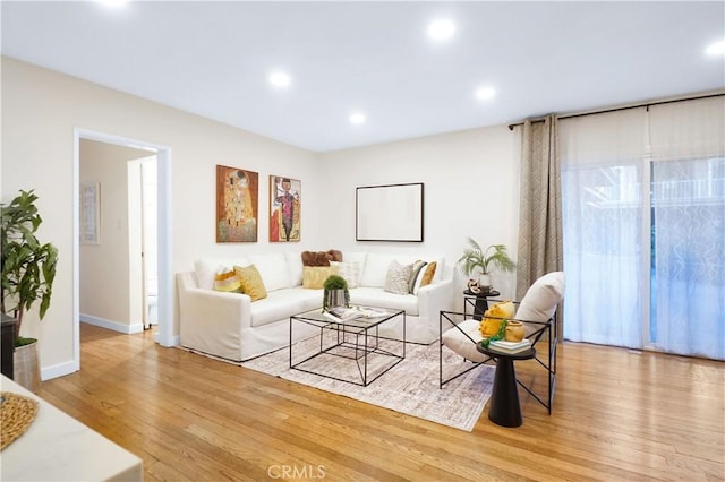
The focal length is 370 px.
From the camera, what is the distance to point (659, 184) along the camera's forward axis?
11.8 feet

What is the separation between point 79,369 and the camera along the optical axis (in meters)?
3.10

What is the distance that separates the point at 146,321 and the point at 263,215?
1.91 meters

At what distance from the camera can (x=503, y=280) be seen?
4.36 meters

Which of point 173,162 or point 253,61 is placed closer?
point 253,61

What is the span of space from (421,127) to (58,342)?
4177mm

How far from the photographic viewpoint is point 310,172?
574cm

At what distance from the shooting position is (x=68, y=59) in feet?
8.96

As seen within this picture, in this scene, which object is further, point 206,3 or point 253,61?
point 253,61

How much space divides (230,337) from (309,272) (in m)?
1.52

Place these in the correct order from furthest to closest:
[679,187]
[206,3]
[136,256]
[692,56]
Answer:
[136,256]
[679,187]
[692,56]
[206,3]

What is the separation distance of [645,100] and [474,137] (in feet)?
5.54

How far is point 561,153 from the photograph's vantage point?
4.04 meters

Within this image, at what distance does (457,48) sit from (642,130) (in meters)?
2.41

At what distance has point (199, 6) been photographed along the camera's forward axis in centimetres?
211

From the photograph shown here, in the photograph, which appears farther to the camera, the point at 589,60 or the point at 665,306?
the point at 665,306

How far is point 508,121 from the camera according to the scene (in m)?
4.23

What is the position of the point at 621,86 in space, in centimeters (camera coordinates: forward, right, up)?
(327, 232, 138)

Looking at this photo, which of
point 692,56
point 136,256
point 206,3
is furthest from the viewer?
point 136,256

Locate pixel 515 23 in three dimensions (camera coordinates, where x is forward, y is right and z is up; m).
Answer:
(2.28, 0.96, 1.36)

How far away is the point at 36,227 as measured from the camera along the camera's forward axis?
8.86 feet

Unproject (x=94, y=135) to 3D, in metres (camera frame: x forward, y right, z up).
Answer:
(3.16, -2.32, 0.92)

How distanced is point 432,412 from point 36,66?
3.89 meters
